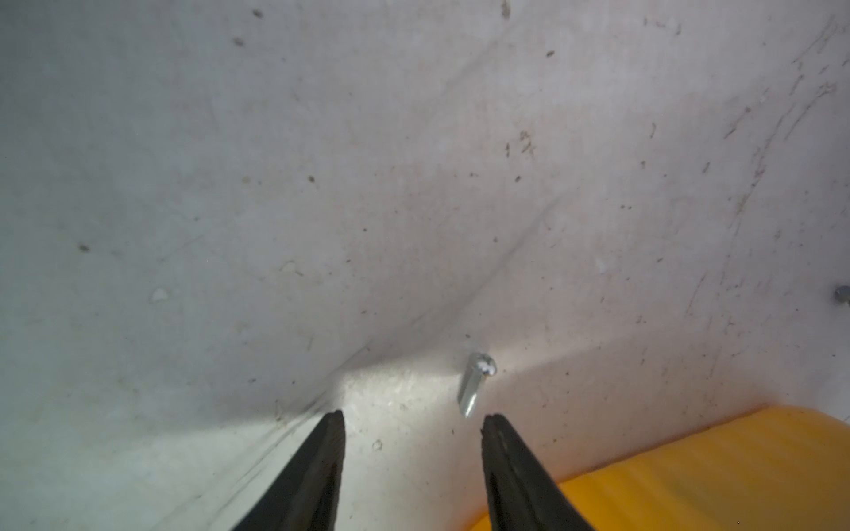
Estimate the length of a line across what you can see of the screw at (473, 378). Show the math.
Physical span: about 2.1 cm
Opposite edges: (458, 405), (488, 355)
Span in pixels = sqrt((488 - 458)^2 + (405 - 355)^2) = 58 px
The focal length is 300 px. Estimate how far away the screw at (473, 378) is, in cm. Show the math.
Depth = focal length * physical span / span in pixels = 300 * 2.1 / 58 = 10.9 cm
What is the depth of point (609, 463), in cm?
14.4
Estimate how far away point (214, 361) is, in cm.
8.9
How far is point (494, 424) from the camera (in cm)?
8.6
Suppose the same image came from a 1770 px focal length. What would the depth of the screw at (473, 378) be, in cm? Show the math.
Depth = focal length * physical span / span in pixels = 1770 * 2.1 / 58 = 64.1 cm
